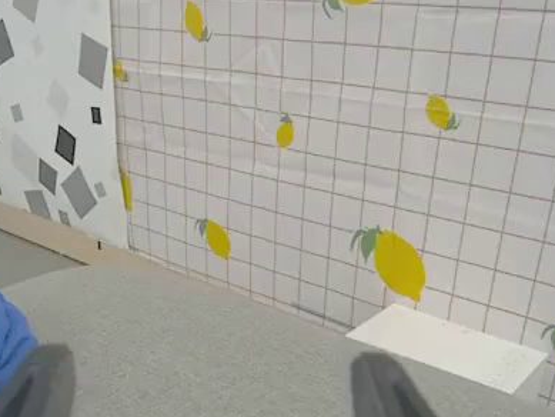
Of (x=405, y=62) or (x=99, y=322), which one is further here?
(x=405, y=62)

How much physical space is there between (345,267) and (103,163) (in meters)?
0.517

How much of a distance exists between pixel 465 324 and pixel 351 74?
1.119 ft

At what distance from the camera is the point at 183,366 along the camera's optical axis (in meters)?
0.403

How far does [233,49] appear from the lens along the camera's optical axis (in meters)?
1.025

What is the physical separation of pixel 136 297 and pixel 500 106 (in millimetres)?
496

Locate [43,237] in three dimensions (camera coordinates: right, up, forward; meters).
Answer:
(-0.498, -0.061, 1.449)

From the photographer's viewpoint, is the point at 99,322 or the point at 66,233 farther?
the point at 66,233

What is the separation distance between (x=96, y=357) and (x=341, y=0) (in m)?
0.629

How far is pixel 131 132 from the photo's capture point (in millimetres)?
1198

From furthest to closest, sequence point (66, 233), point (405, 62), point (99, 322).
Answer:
point (66, 233) → point (405, 62) → point (99, 322)

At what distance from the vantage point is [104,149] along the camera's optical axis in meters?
1.245

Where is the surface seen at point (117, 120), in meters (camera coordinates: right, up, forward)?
(-0.276, 0.149, 1.209)

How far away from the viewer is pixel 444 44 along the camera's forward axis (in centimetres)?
84.2

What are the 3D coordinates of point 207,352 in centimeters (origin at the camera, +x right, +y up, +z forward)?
(-4.3, -8.9, 42.4)

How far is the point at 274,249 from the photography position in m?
1.062

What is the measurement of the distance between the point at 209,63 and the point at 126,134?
23.4 cm

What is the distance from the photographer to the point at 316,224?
100.5 centimetres

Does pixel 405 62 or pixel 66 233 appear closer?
pixel 405 62

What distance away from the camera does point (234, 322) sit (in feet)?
1.540

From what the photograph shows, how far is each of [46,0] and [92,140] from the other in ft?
0.832

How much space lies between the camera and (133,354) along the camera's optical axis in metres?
0.415

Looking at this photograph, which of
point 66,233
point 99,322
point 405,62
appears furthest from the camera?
point 66,233
